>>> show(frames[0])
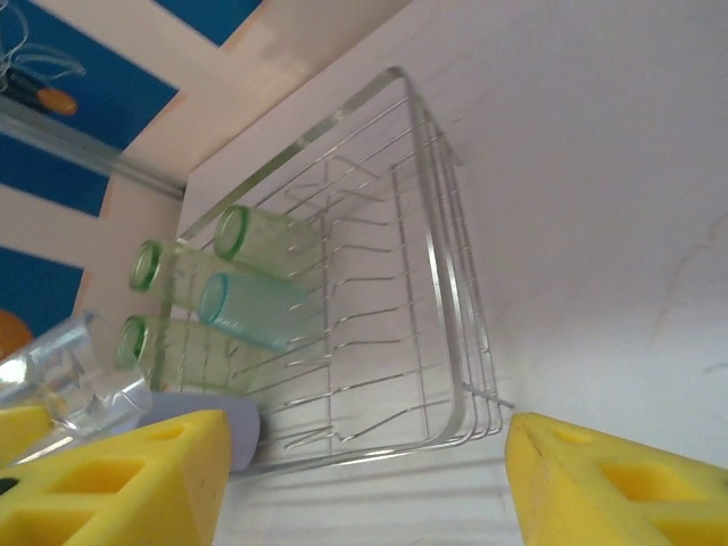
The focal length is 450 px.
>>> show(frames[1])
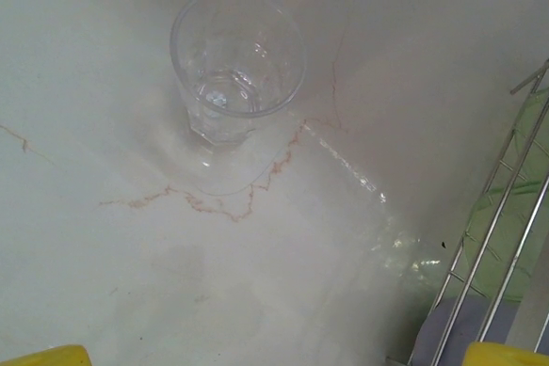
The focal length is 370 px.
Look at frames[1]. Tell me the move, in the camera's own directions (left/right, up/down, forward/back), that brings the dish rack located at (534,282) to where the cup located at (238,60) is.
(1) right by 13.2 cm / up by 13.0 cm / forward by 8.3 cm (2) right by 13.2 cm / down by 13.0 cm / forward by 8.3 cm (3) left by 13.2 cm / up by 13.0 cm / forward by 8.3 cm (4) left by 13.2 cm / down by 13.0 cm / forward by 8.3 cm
3
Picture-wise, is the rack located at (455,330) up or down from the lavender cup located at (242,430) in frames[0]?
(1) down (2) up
2
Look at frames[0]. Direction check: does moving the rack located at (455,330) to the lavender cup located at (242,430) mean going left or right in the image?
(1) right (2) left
2
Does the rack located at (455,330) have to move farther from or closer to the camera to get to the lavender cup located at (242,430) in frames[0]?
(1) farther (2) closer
1
